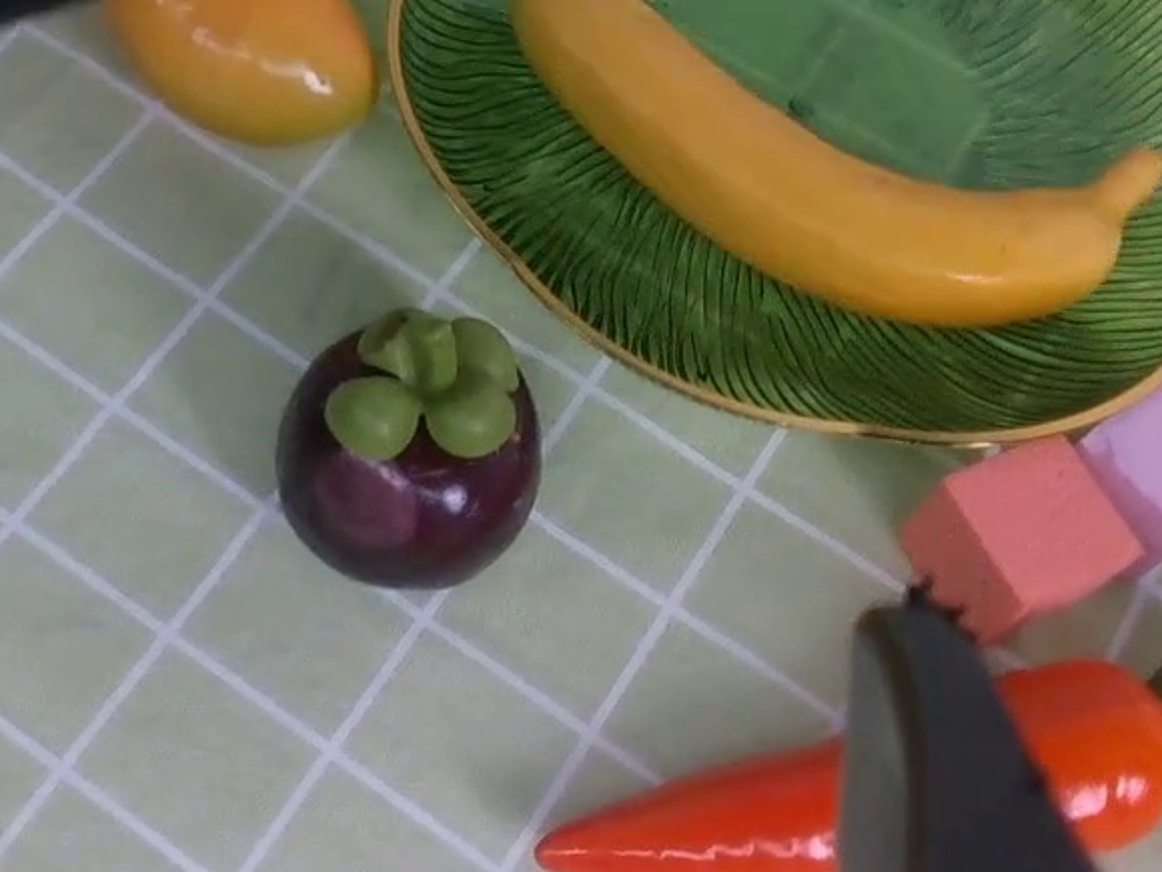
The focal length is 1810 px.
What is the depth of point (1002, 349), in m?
0.49
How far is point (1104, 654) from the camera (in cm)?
45.4
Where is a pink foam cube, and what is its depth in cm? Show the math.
Position in the image: (1018, 540)
Endpoints: (971, 465), (1057, 608)
Size in the image = √((1057 - 971)² + (608 - 465)²) = 167 px
Actual size ≈ 3.8 cm
Depth = focal length × actual size / size in the image = 1810 × 3.8 / 167 = 41.2 cm
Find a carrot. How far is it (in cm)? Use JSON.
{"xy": [724, 830], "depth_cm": 38.5}
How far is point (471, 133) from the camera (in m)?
0.50
